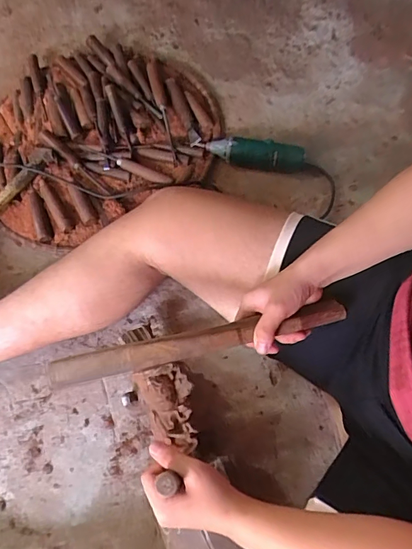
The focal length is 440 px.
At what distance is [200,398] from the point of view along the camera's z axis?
2.237 ft

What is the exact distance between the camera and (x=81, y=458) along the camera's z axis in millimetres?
672

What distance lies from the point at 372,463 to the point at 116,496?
0.379m

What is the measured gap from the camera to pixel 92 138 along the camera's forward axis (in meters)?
0.874

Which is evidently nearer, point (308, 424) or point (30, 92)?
point (308, 424)

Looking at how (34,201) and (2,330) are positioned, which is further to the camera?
(34,201)

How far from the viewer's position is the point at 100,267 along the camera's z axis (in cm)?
63.8

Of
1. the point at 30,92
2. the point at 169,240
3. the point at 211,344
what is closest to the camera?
the point at 211,344

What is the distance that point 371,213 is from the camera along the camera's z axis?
0.504 metres

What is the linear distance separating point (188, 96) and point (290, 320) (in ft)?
1.961

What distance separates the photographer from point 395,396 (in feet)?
1.473

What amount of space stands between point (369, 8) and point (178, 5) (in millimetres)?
422

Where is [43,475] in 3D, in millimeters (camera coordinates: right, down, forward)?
(-248, 306, 665)

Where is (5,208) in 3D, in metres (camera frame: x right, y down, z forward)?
(-0.379, -0.126, 0.827)

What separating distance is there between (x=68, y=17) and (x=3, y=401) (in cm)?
85.8

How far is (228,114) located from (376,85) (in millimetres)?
303

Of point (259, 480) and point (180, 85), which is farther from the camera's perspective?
point (180, 85)

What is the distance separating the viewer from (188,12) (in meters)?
0.998

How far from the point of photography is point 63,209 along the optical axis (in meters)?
0.832

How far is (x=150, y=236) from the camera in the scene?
0.640 metres

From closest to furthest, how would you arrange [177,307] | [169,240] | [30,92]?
[169,240] → [177,307] → [30,92]

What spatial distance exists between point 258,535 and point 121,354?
9.13 inches

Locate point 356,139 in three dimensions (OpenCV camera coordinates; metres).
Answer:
(0.293, -0.262, 0.847)
